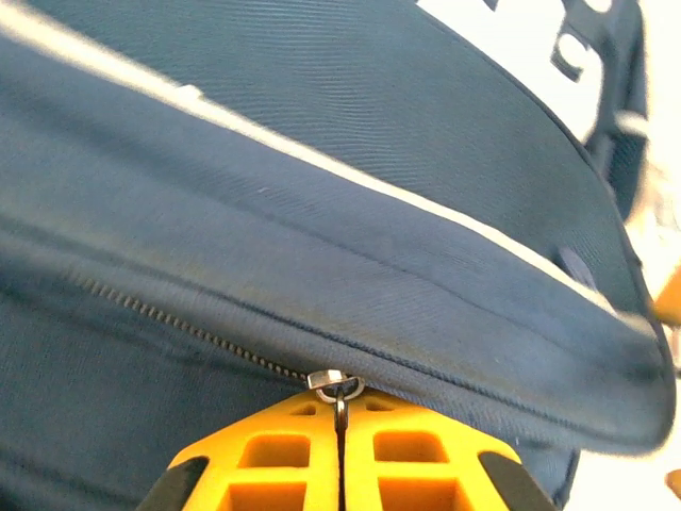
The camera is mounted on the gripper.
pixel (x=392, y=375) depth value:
78 mm
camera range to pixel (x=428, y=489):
59 mm
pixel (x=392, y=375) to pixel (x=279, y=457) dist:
25 mm
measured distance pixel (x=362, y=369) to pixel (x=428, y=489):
23 mm
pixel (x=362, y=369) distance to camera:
77 mm
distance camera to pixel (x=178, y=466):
61 mm
